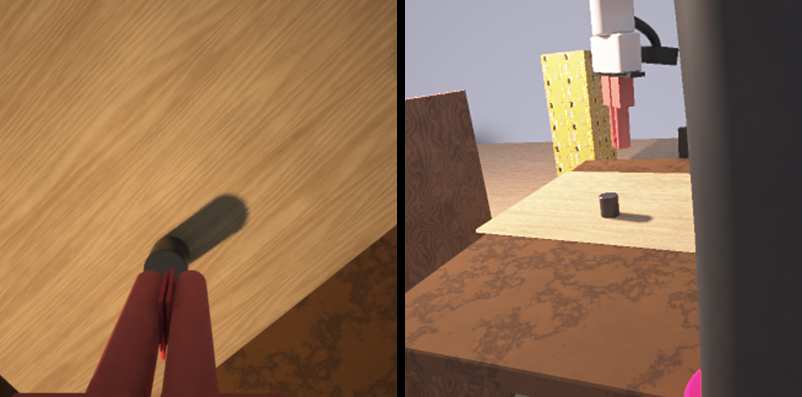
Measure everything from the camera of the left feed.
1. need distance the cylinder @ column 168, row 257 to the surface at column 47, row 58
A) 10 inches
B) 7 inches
B
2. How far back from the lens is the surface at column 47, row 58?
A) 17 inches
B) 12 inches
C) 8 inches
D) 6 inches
C
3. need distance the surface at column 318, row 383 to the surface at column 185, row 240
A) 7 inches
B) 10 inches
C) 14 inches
A
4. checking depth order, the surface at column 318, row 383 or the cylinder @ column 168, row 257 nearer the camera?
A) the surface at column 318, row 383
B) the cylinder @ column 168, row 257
B
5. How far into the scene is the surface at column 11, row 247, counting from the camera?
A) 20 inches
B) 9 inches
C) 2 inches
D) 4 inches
B
